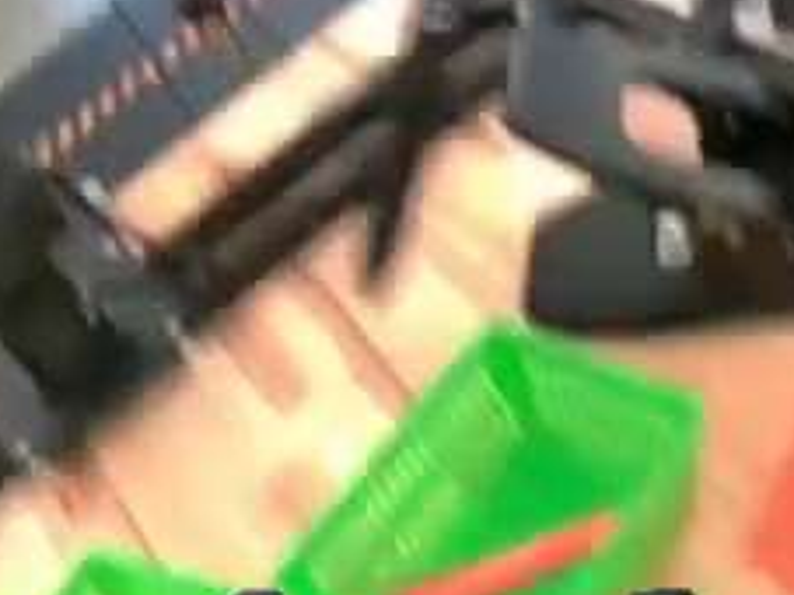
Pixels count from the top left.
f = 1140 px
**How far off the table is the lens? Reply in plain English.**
The camera is at 15.9 inches.

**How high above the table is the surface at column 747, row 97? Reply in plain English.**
Its height is 2.3 inches.

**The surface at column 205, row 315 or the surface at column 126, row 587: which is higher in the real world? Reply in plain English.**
It's the surface at column 126, row 587.

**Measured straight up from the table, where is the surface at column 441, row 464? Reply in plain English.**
It's 1.1 inches up.

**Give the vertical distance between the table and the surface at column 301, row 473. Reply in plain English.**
It's 0.0 inches up.

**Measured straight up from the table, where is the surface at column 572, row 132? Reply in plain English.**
Its height is 4.1 inches.

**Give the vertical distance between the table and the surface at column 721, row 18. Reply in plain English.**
It's 1.0 inches up.

